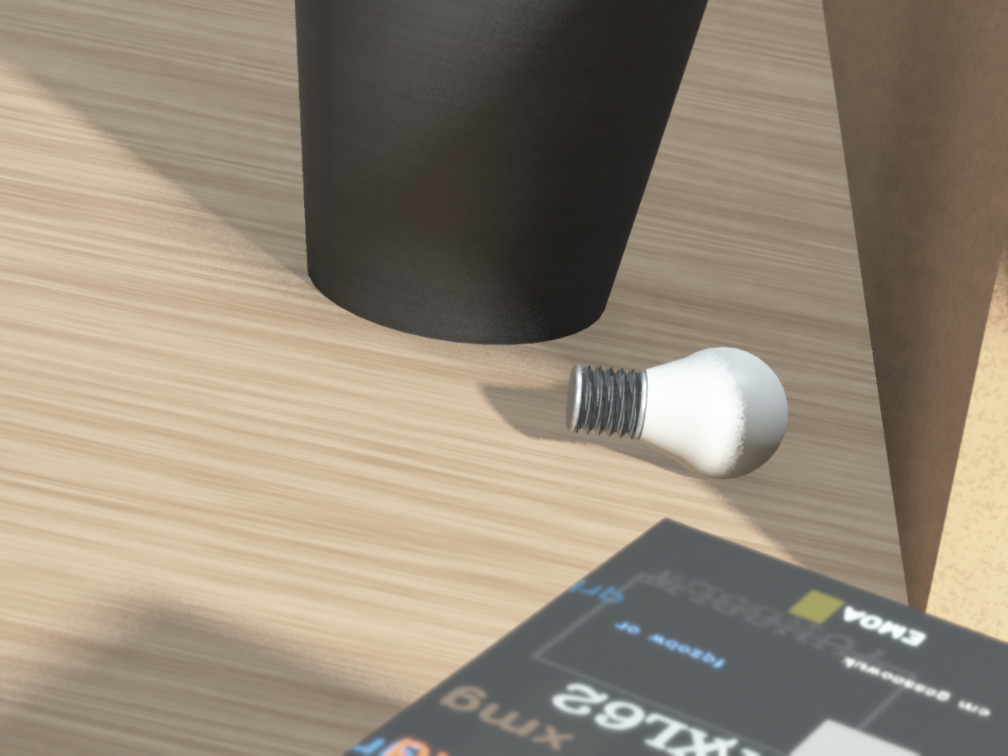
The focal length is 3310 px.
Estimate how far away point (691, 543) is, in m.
0.379
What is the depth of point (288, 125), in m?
0.690
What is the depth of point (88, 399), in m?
0.556
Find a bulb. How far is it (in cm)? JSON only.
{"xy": [688, 409], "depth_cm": 54.9}
